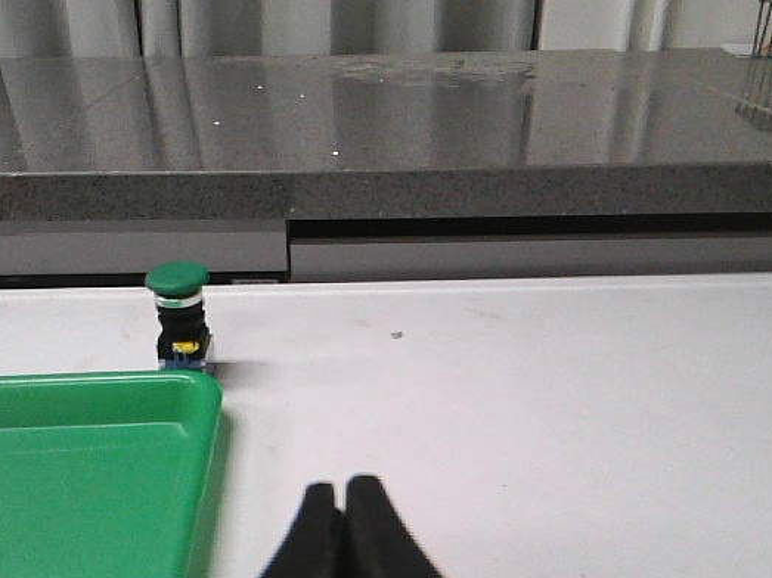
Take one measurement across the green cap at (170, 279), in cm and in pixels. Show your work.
True size ≈ 3.6 cm
Endpoints: (146, 279), (208, 279)
Size in pixels = 208 - 146 = 62 px
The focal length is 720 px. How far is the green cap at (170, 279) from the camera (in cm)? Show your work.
Distance = focal length × true size / size in pixels = 720 × 3.6 / 62 = 41.8 cm
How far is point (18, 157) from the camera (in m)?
0.589
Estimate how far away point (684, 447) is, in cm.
40.7
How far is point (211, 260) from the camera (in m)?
0.601
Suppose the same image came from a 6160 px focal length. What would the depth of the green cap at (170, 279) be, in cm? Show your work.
Distance = focal length × true size / size in pixels = 6160 × 3.6 / 62 = 357.7 cm
